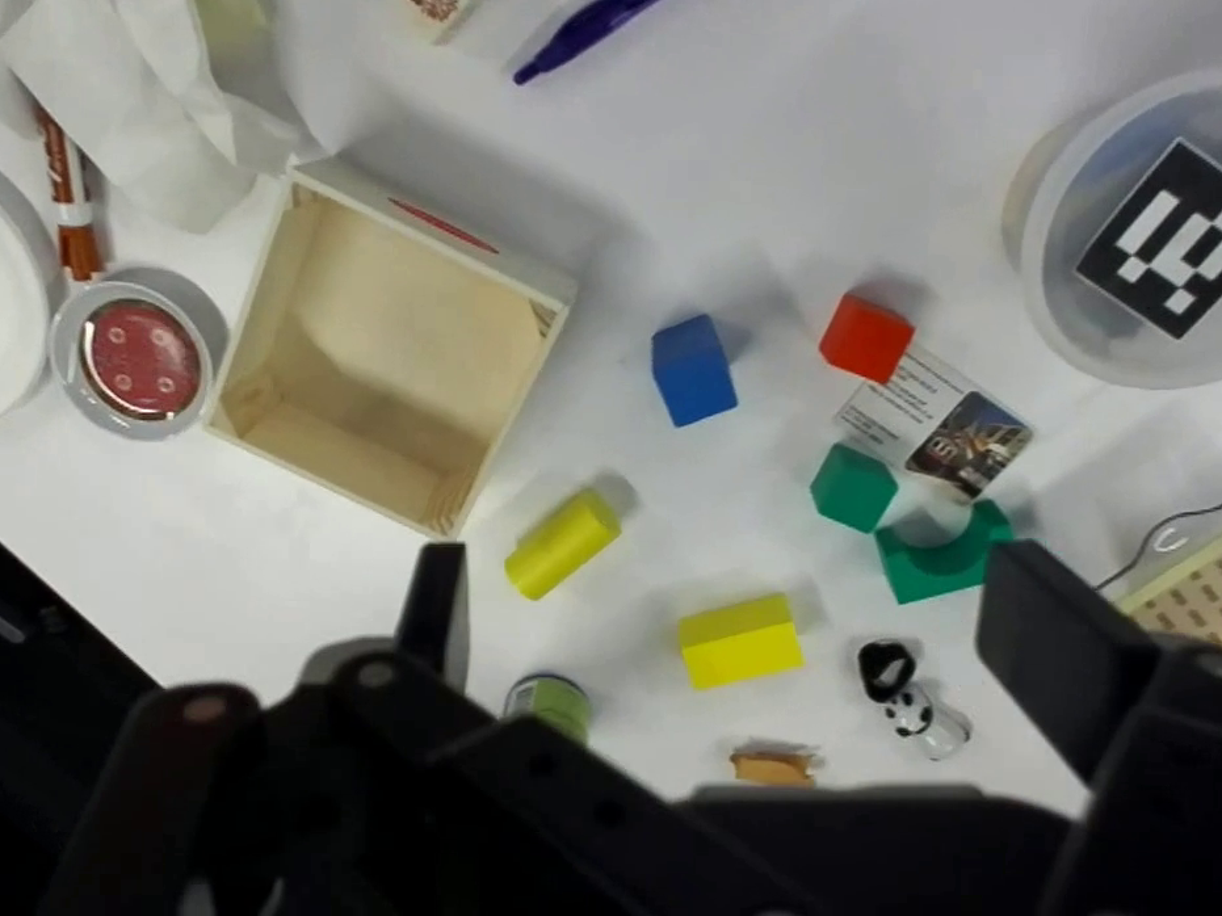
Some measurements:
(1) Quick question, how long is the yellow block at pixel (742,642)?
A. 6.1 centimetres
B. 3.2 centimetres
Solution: A
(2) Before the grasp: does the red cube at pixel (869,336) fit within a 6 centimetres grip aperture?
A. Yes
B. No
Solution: A
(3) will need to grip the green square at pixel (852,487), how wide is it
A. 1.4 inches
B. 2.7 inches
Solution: A
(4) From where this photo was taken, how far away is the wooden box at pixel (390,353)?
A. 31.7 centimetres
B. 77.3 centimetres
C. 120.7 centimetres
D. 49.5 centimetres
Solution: D
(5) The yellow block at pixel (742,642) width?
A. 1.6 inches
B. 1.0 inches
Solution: A
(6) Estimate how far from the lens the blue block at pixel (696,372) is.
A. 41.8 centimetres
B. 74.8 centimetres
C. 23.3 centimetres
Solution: A
